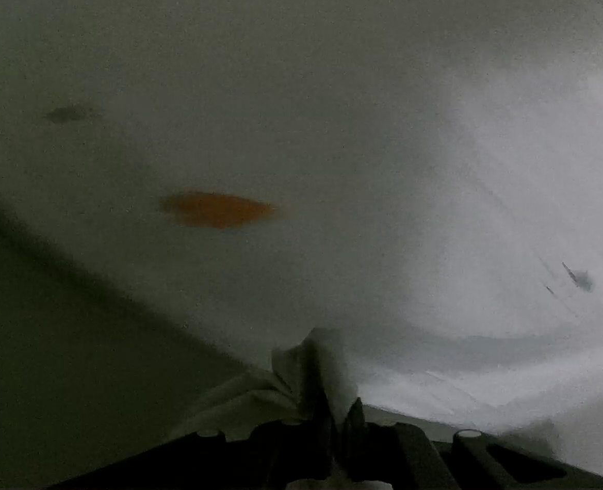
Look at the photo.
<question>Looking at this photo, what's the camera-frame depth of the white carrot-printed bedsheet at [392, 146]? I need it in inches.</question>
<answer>8.9 inches.</answer>
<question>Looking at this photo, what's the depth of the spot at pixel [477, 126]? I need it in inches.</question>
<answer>8.4 inches.</answer>
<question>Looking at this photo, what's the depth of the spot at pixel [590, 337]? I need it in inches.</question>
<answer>13.5 inches.</answer>
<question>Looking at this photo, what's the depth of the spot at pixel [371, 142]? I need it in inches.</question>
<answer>8.8 inches.</answer>
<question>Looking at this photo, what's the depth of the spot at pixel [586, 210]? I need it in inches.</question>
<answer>9.4 inches.</answer>
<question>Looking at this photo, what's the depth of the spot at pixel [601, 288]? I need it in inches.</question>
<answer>11.4 inches.</answer>
